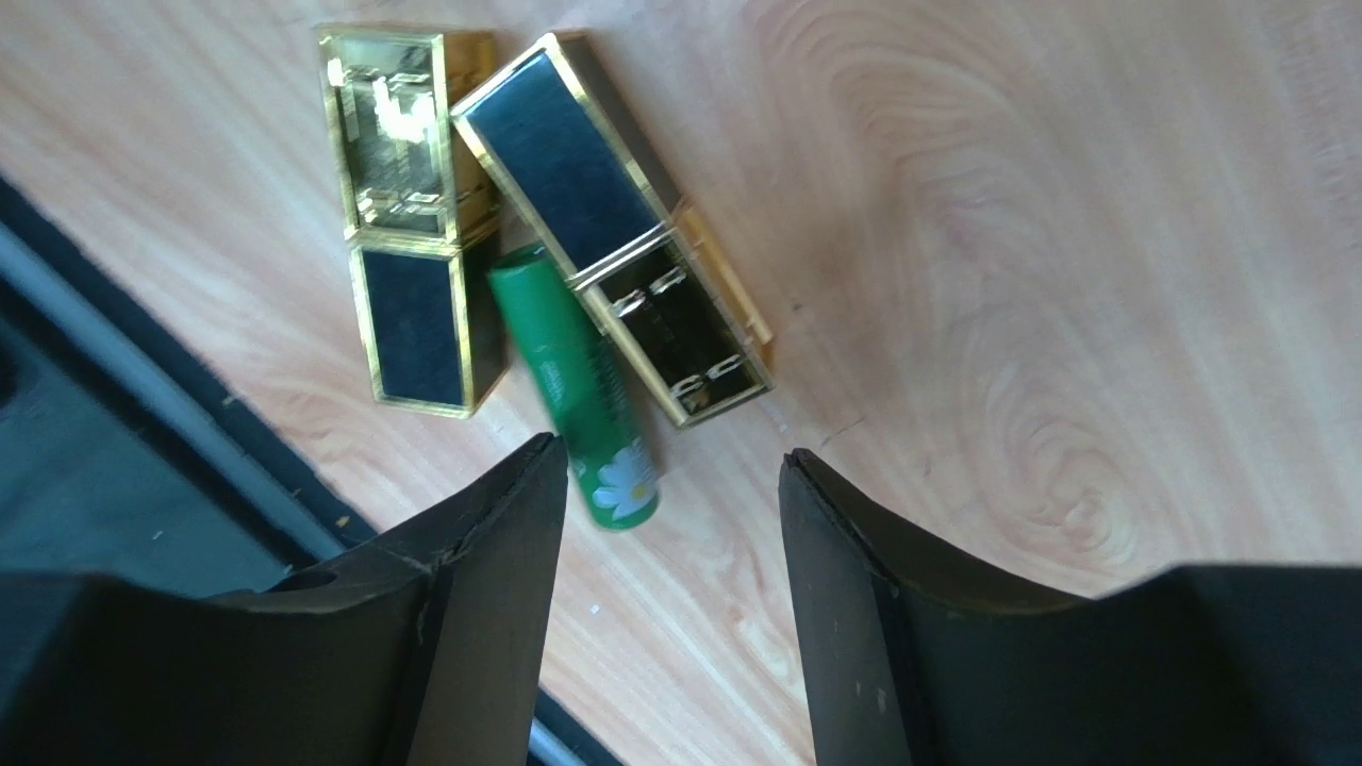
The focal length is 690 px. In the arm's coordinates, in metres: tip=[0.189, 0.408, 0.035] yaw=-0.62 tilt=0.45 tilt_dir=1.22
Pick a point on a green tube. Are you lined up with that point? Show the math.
Green tube: pixel (584, 392)
Spot straight below the gripper: (679, 419)
Gap right in the image ≈ -0.018 m
Gap up in the image ≈ 0.015 m
Image right, in the arm's axes = (cos(yaw), sin(yaw)) = (cos(-0.62), sin(-0.62)) = (0.814, -0.581)
Image up, in the arm's axes = (-sin(yaw), cos(yaw)) = (0.581, 0.814)
Move = gap right · image right + gap up · image up = -0.018 · (0.814, -0.581) + 0.015 · (0.581, 0.814) = (-0.006, 0.023) m
New position = tip + move = (0.189, 0.408) + (-0.006, 0.023) = (0.183, 0.431) m
Distance to move = √((-0.006)² + 0.023²) = 0.024 m
Lined up (within 0.02 m)? 0.024 ≥ 0.02, so no
